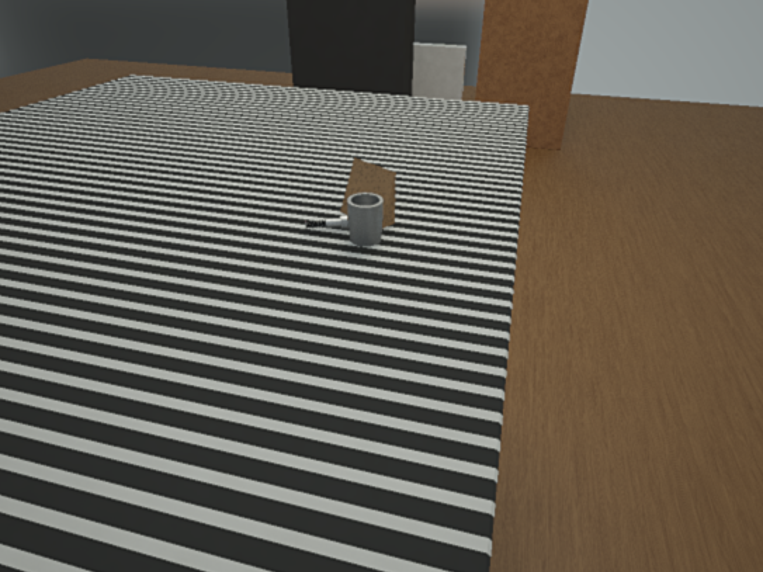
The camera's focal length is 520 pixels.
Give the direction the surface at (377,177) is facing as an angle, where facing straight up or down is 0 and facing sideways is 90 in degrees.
68
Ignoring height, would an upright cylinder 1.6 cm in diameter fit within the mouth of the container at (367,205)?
yep
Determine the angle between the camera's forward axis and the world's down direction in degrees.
56
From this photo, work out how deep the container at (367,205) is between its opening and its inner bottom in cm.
3.5
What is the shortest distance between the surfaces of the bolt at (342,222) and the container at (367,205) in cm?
0.6
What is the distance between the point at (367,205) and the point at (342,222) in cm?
3.1
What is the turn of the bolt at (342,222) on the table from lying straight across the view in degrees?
7
